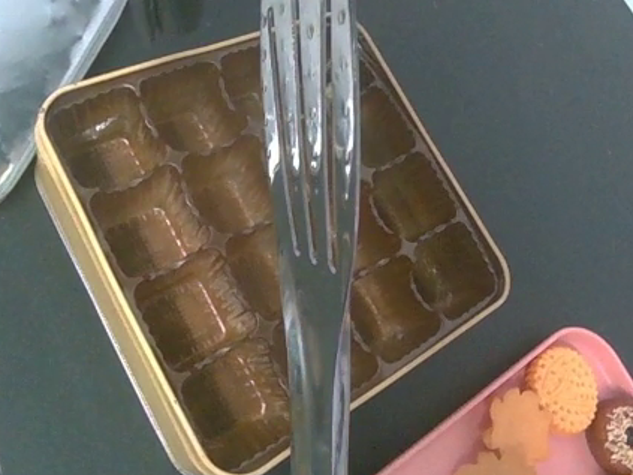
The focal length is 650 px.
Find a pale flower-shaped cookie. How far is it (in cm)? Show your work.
Position in the image: (521, 417)
Edges: (515, 448), (527, 391)
Size in the image = √((527 − 515)² + (448 − 391)²) = 58 px
Real size ≈ 3.1 cm
Depth = focal length × real size ÷ size in the image = 650 × 3.1 ÷ 58 = 34.7 cm
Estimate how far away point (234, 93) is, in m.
0.332
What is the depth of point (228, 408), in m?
0.296
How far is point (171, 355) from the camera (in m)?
0.290
